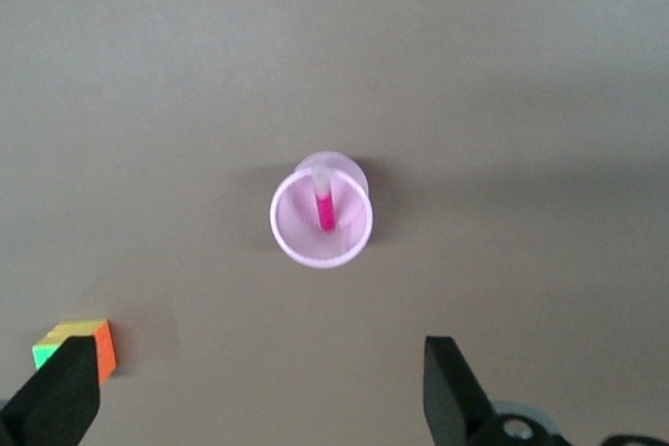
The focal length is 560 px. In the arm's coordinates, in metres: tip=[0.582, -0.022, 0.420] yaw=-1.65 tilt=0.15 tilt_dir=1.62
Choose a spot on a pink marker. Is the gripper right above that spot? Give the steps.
Pink marker: pixel (318, 172)
Where the gripper would land: (345, 179)
Gap right in the image ≈ -0.018 m
Gap up in the image ≈ 0.019 m
Image right, in the arm's axes = (cos(yaw), sin(yaw)) = (cos(-1.65), sin(-1.65)) = (-0.079, -0.997)
Image up, in the arm's axes = (-sin(yaw), cos(yaw)) = (0.997, -0.079)
Move = gap right × image right + gap up × image up = -0.018 × (-0.079, -0.997) + 0.019 × (0.997, -0.079) = (0.020, 0.016) m
Goal = tip + move = (0.582, -0.022) + (0.020, 0.016) = (0.602, -0.006) m
Distance to move = √(0.020² + 0.016²) = 0.026 m
Lined up (within 0.02 m)? 0.026 ≥ 0.02, so no
